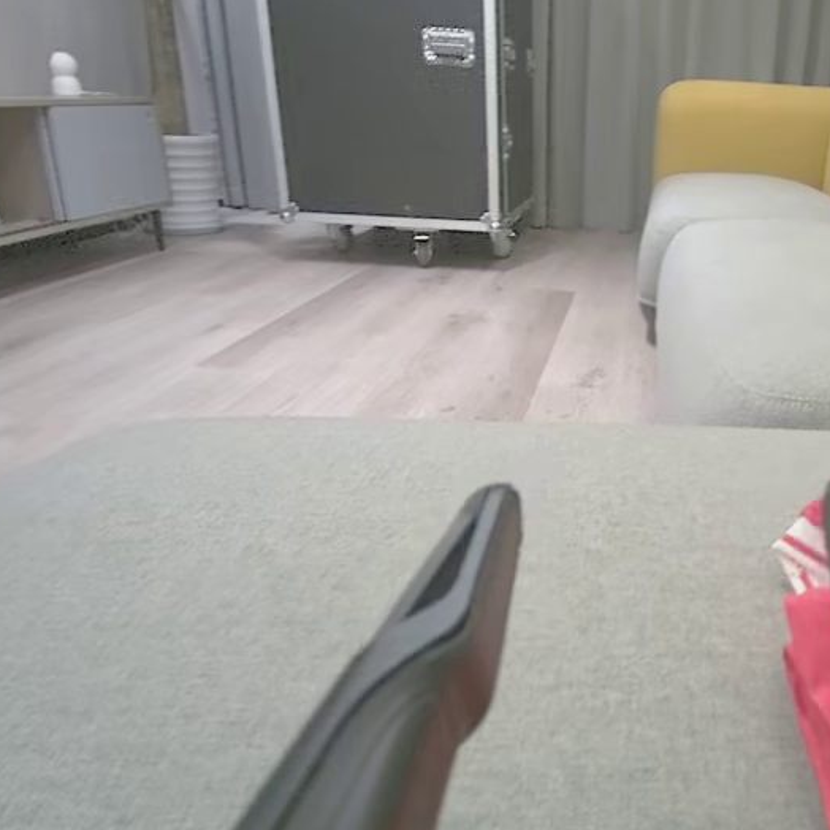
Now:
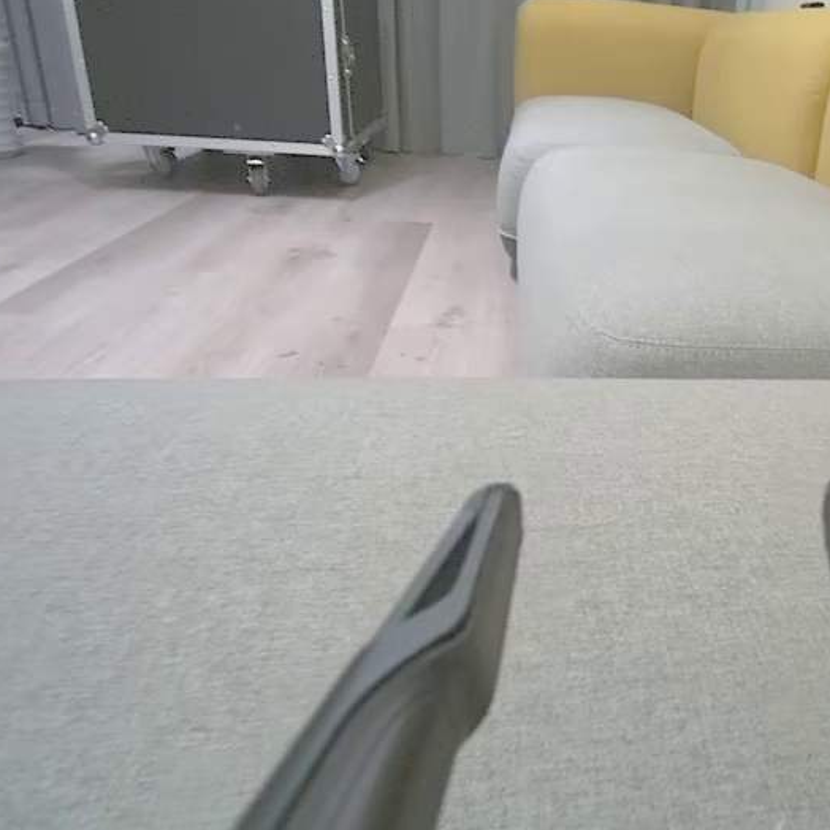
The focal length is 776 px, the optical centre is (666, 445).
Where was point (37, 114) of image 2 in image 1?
[235, 196]
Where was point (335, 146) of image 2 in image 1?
[491, 223]
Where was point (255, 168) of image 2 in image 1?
[421, 243]
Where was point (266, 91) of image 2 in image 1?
[434, 174]
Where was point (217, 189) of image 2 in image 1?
[387, 261]
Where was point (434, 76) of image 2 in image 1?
[580, 158]
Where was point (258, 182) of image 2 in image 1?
[423, 256]
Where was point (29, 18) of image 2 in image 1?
[235, 114]
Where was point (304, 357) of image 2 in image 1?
[463, 411]
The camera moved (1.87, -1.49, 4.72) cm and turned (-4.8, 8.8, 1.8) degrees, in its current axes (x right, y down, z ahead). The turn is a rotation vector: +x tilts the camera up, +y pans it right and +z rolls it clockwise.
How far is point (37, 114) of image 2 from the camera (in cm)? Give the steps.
Same point in image 1: (235, 196)
Lens distortion: too large to triangulate
Depth ≈ 304.6 cm
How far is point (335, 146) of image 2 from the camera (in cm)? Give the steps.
Same point in image 1: (491, 223)
Lens distortion: small
Corrected for the turn = (491, 223) rotated by (4.8, -8.8, -1.8) degrees = (344, 146)
Shift in x = 344 - 335 = 9 px, too small to triangulate
Depth ≈ 232.7 cm
